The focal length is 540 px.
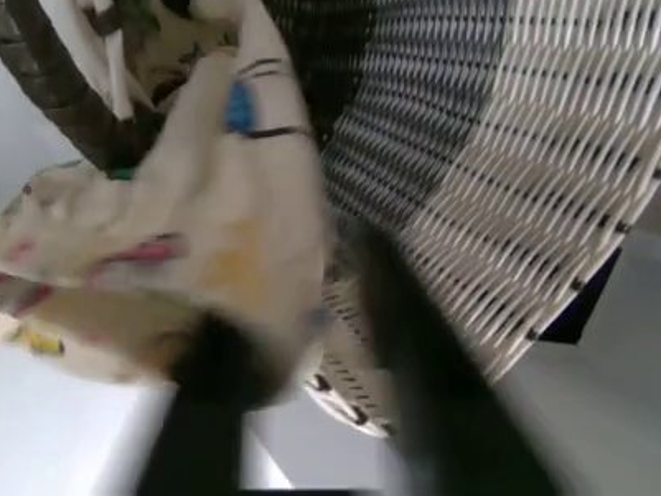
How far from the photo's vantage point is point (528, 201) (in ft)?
1.238

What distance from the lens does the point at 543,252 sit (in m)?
0.355

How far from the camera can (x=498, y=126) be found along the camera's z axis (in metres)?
0.412

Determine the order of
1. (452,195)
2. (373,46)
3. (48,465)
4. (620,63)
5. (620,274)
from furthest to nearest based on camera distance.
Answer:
(620,274), (48,465), (373,46), (452,195), (620,63)

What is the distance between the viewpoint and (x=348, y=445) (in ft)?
1.713

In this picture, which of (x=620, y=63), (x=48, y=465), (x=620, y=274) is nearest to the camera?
(x=620, y=63)

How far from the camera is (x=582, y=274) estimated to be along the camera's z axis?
33.4 cm

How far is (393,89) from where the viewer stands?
0.497m

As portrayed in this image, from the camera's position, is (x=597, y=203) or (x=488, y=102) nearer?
(x=597, y=203)

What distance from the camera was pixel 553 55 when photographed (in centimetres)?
38.0

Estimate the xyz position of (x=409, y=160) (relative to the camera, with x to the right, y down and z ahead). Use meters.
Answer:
(0.065, -0.074, 0.464)

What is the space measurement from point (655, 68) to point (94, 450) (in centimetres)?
75.7

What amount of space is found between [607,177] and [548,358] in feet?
2.410

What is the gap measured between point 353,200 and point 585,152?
19.2 centimetres

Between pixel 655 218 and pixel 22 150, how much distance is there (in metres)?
0.920

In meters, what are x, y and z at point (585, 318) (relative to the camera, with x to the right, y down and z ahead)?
(0.480, 0.135, 1.073)

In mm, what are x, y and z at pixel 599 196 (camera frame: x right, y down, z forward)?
(163, -31, 347)

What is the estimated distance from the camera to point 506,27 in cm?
40.6

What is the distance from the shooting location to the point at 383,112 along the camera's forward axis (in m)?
0.501

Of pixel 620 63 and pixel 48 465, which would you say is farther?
pixel 48 465

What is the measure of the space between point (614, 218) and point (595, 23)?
0.125m

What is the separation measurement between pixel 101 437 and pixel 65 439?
0.050m

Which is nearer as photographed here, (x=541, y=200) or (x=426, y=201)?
(x=541, y=200)
